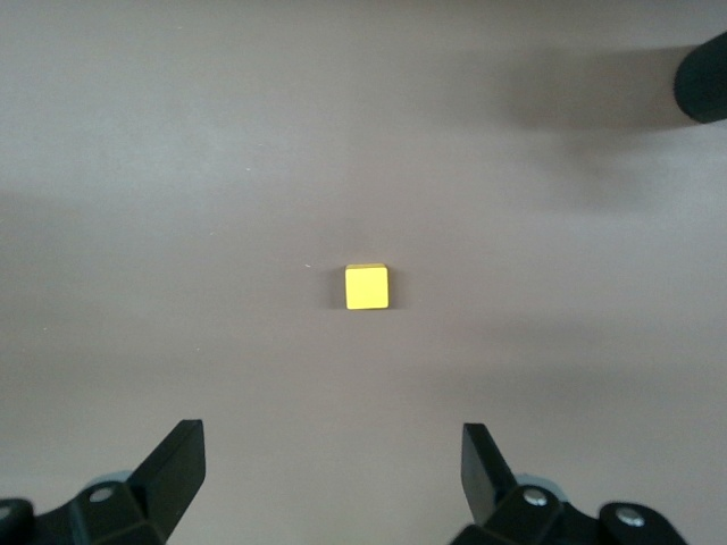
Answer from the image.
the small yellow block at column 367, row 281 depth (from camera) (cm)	53
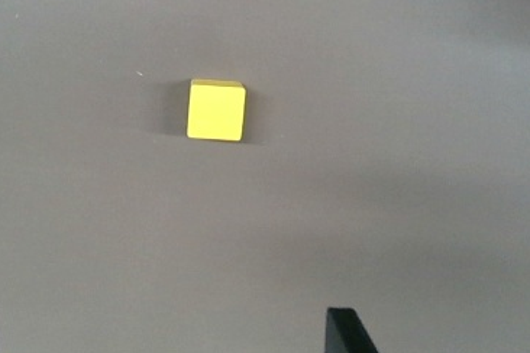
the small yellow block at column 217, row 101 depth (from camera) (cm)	50
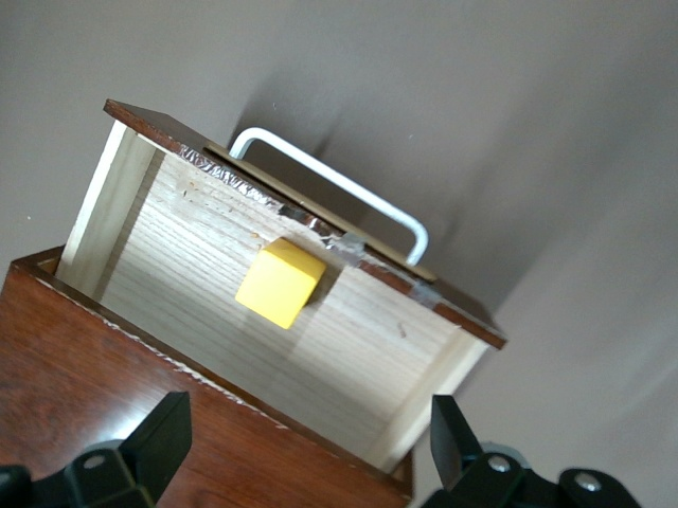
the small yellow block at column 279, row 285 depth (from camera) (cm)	32
